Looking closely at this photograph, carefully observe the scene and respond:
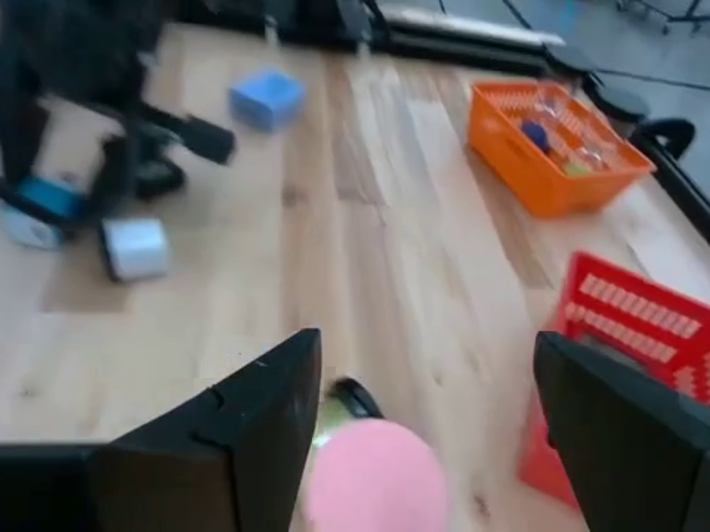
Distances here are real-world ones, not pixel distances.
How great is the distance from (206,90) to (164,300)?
25.4cm

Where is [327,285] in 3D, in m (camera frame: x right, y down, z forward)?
(-0.018, 0.013, 0.324)

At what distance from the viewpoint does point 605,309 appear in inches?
12.34

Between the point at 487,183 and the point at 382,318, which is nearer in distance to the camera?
the point at 382,318

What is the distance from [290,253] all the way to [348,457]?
0.207 meters

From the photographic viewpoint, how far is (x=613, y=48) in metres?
3.538

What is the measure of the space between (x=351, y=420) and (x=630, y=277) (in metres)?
0.205

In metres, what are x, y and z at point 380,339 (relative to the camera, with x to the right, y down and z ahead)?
(0.017, 0.046, 0.301)

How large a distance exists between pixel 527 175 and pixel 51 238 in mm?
359

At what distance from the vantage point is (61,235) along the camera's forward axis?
0.308m

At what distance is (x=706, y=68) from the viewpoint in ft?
11.909

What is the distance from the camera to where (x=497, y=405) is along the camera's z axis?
0.924 ft

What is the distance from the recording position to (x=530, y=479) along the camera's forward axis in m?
0.247

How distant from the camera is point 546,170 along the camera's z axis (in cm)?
38.7

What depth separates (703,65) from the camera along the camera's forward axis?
367.1 cm

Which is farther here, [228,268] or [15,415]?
[228,268]

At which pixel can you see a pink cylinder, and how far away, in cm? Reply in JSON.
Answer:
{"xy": [376, 473], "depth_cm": 14.6}

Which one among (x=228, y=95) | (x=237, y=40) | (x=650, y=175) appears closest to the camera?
(x=228, y=95)
